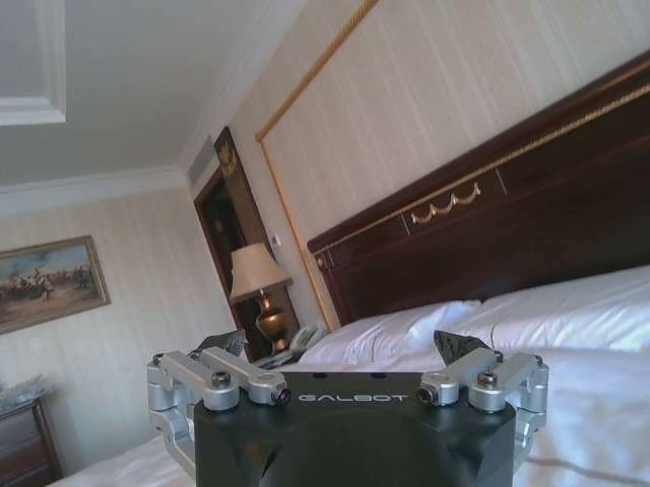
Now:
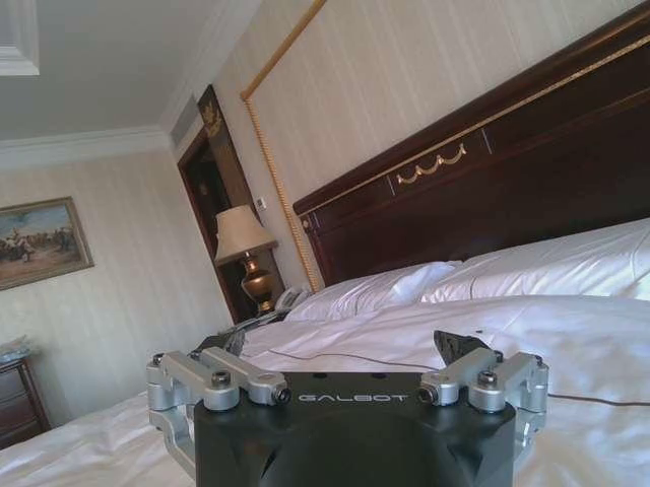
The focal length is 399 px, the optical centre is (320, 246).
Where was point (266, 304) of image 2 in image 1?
[281, 343]
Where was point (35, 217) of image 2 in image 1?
[55, 256]
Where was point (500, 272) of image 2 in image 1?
[521, 317]
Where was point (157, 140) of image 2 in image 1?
[175, 179]
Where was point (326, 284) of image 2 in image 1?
[342, 323]
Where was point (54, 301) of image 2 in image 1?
[71, 339]
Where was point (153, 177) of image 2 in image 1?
[171, 214]
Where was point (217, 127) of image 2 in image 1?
[233, 166]
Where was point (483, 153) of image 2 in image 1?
[498, 193]
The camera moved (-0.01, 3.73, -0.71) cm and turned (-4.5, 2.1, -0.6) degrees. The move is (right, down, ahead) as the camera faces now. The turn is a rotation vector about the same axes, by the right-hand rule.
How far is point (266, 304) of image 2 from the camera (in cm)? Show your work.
In image 1: (281, 343)
Lens distortion: small
Corrected for the turn = (281, 343) rotated by (4.5, -2.1, 0.6) degrees = (266, 310)
Disparity in y = 310 - 304 = 6 px, too small to triangulate
Estimated depth ≈ 263.4 cm
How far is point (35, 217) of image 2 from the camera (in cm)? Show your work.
In image 1: (55, 256)
Lens distortion: small
Corrected for the turn = (55, 256) rotated by (4.5, -2.1, 0.6) degrees = (33, 222)
Disparity in y = 222 - 217 = 5 px, too small to triangulate
Estimated depth ≈ 311.8 cm
